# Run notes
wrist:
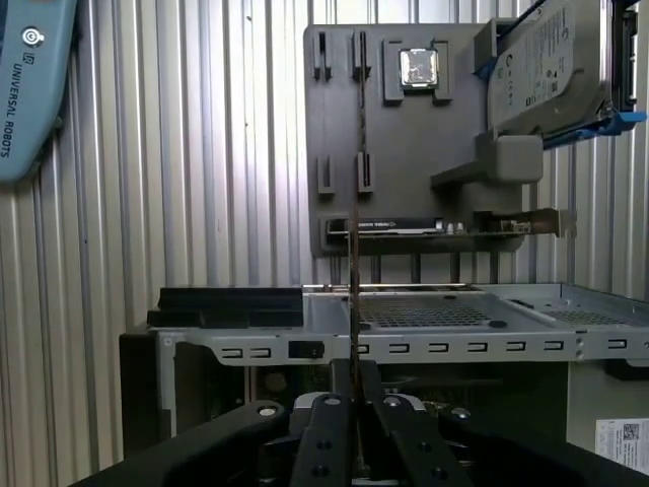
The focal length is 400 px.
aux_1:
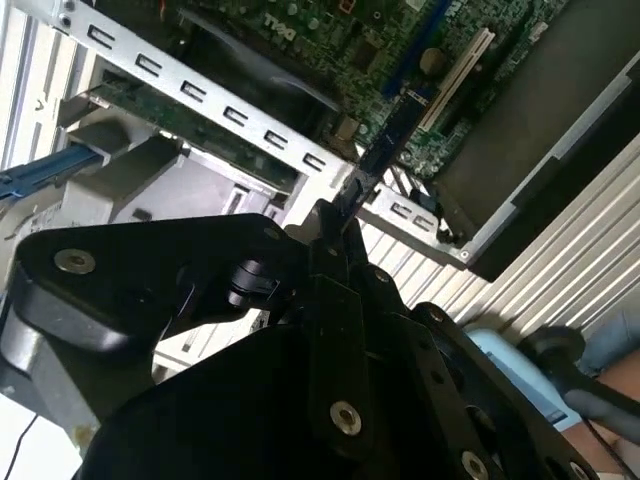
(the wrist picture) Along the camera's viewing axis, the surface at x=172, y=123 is 37.2 centimeters out.
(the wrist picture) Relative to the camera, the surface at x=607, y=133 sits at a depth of 24.1 centimeters.
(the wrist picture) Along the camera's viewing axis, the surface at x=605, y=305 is 32.9 centimeters out.
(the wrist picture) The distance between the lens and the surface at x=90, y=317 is 37.9 centimeters.
